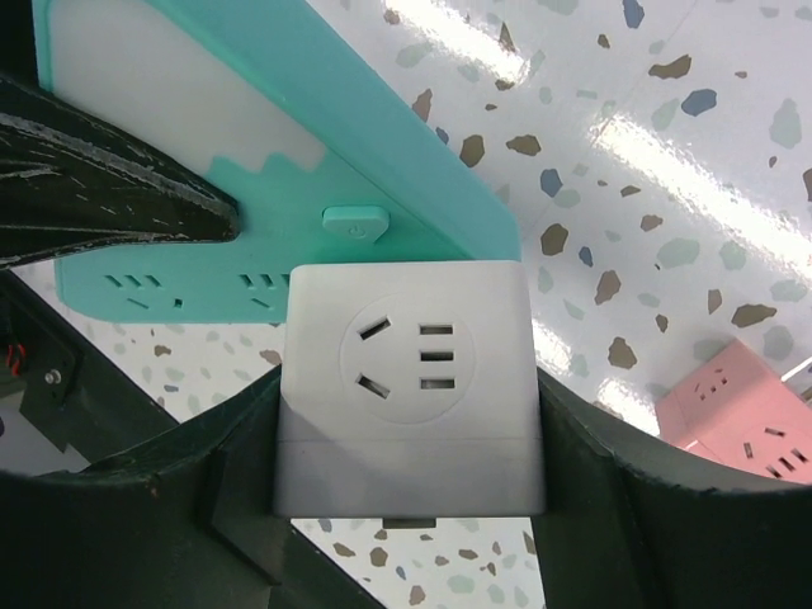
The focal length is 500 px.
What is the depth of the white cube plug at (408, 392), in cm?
11.2
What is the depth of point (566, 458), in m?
0.10
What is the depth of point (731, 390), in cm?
23.0
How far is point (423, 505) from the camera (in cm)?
10.2
